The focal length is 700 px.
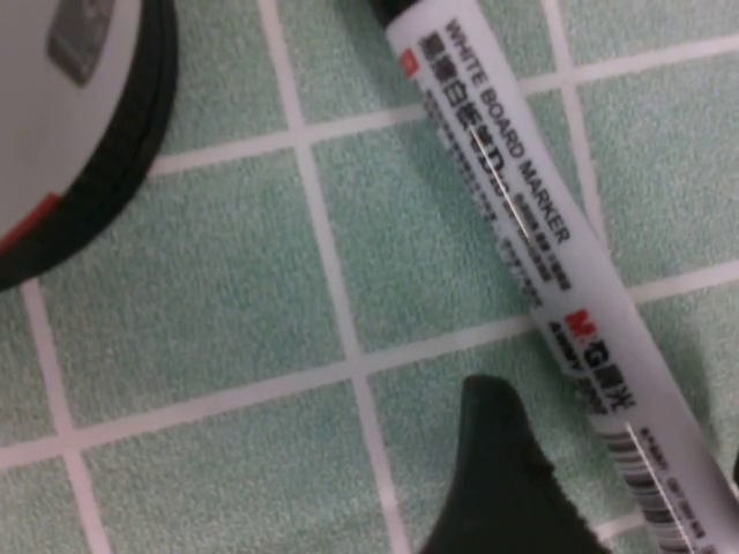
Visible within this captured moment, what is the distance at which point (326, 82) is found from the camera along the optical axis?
0.115 metres

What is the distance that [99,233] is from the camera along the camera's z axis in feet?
0.368

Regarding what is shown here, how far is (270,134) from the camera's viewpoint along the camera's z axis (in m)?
0.114

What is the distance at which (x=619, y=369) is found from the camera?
0.356 feet

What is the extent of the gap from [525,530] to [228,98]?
81 millimetres

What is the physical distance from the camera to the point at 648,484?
0.112m

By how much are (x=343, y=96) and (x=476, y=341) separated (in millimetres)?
47

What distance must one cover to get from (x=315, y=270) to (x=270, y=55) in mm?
36

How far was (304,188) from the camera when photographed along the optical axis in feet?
0.382

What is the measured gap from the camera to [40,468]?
0.111 m

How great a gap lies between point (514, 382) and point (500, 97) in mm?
48

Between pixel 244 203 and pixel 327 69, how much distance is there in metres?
0.026

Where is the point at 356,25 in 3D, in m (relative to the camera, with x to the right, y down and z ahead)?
(-0.001, -0.044, 0.118)

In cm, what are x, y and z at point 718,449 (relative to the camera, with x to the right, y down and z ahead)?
(5.8, 2.7, 11.4)

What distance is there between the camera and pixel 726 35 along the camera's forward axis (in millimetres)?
126

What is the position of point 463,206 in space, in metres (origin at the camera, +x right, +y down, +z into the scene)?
(0.017, -0.014, 0.121)

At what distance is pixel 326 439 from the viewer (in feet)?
0.385
